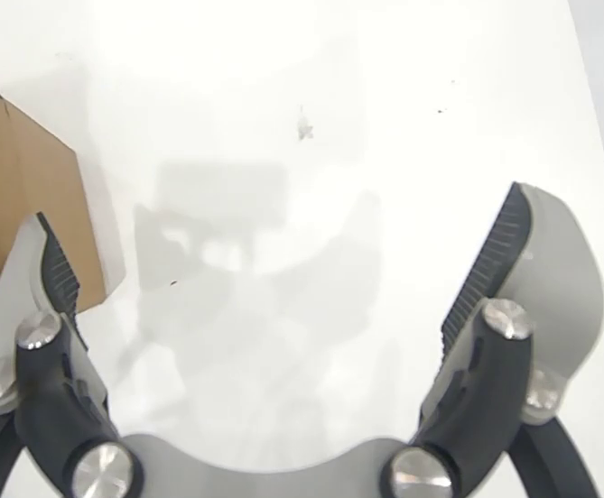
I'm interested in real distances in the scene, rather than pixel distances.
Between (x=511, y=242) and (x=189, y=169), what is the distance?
0.543ft

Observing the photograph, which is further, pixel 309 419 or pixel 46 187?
pixel 309 419

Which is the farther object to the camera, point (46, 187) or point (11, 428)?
point (46, 187)

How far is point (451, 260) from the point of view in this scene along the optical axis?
9.78 inches

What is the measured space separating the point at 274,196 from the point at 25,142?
122mm

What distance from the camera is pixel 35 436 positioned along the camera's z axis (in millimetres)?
65

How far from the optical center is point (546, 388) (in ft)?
0.27

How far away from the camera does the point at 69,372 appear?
0.240 ft

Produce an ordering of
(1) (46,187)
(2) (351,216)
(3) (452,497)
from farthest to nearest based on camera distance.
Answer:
(2) (351,216) → (1) (46,187) → (3) (452,497)

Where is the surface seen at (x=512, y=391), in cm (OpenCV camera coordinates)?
(3.3, 2.2, 7.4)

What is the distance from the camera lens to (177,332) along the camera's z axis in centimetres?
21.8

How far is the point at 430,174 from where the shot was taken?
9.65 inches

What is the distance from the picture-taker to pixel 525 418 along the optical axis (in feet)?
0.27

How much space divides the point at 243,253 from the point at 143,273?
52mm

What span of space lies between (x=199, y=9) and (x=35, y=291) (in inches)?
7.54

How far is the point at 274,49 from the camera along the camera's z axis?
22.5cm

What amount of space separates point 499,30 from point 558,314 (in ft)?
0.77

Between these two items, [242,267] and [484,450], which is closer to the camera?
[484,450]

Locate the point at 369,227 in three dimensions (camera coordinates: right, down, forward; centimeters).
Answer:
(3.8, -1.3, 23.8)

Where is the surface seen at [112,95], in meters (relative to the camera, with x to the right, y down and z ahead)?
(-0.097, -0.080, 0.207)

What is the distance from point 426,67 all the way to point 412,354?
0.16m

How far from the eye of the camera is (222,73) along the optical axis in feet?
0.72

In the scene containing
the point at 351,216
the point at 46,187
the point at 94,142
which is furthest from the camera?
the point at 351,216
